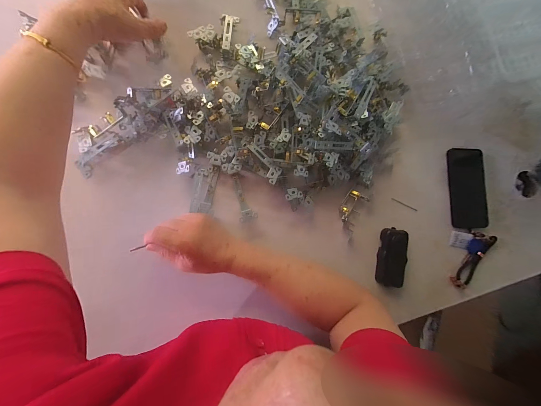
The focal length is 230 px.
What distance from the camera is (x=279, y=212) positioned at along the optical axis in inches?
17.32

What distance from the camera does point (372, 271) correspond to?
450mm

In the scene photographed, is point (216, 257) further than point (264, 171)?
No

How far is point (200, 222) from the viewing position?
0.363 metres

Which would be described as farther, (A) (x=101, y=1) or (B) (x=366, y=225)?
(B) (x=366, y=225)

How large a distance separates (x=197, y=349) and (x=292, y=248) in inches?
9.33

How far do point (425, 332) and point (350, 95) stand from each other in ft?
2.808

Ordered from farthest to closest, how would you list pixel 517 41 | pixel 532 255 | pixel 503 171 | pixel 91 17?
pixel 503 171 → pixel 532 255 → pixel 517 41 → pixel 91 17

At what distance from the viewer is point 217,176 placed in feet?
1.389

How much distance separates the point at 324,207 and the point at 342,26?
14.31 inches

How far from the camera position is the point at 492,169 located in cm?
48.3

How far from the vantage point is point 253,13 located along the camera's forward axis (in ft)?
1.507

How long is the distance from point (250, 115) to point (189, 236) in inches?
9.29

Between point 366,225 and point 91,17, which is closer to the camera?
point 91,17

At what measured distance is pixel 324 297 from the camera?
35.6cm

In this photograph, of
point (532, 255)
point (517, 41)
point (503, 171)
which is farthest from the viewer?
point (503, 171)

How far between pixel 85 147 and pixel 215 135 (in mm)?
203

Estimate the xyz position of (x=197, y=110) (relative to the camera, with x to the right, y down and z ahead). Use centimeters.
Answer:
(-12.7, -16.2, 40.7)

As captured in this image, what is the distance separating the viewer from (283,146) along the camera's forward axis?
0.421 m

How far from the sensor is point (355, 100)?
0.417 m

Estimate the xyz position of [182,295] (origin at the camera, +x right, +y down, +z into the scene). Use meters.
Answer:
(-0.153, 0.161, 0.405)

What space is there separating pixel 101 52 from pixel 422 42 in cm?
59.1

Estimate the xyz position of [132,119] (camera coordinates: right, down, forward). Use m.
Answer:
(-0.235, -0.142, 0.395)
